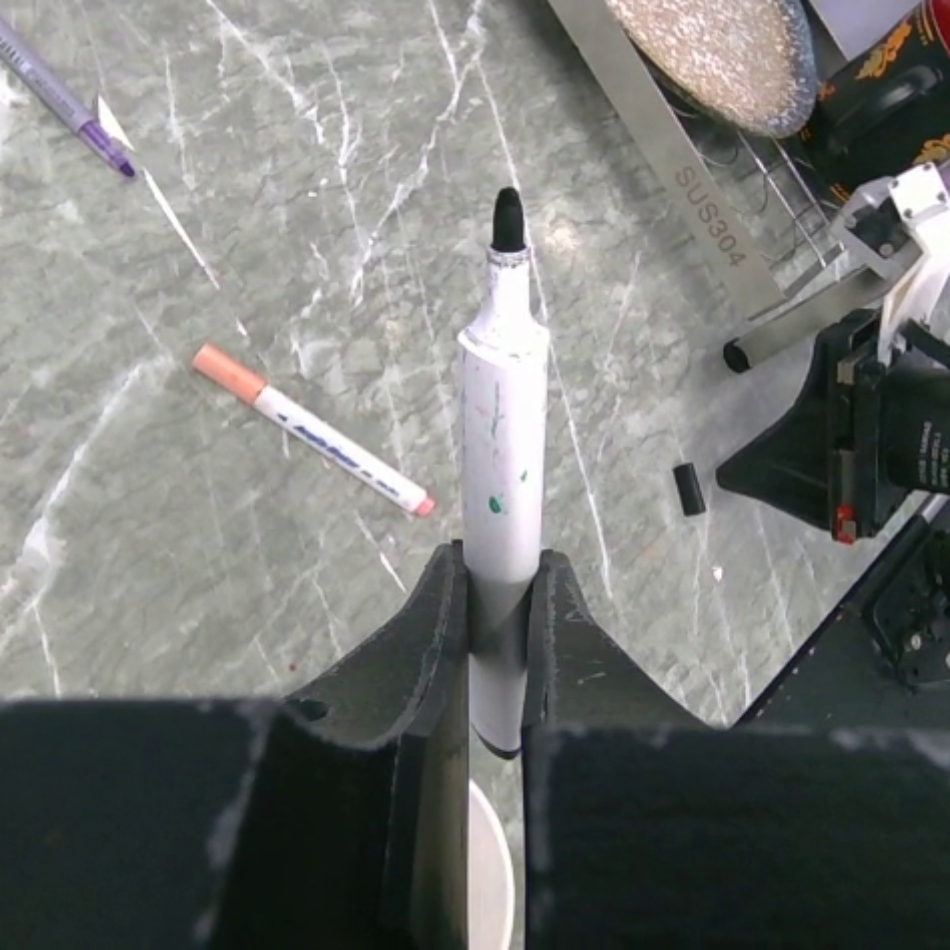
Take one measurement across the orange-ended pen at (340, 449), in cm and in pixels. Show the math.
Actual size ≈ 12.4 cm
Edges: (197, 353), (431, 510)
Size in the image = √((431 - 197)² + (510 - 353)²) = 282 px
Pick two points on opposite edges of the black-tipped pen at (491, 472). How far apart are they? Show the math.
Actual size ≈ 1.2 cm
Edges: (462, 471), (544, 474)
Size in the image = √((544 - 462)² + (474 - 471)²) = 82 px
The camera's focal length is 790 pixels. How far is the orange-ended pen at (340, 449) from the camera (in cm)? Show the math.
Distance = focal length · actual size / size in the image = 790 · 12.4 / 282 = 34.7 cm
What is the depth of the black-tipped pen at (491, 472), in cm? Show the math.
Distance = focal length · actual size / size in the image = 790 · 1.2 / 82 = 11.6 cm
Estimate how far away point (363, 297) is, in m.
0.390
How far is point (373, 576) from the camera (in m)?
0.357
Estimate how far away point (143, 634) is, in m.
0.302
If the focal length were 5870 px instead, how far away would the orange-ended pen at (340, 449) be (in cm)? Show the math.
Distance = focal length · actual size / size in the image = 5870 · 12.4 / 282 = 258.1 cm
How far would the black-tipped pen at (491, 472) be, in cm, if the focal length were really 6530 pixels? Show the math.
Distance = focal length · actual size / size in the image = 6530 · 1.2 / 82 = 95.6 cm
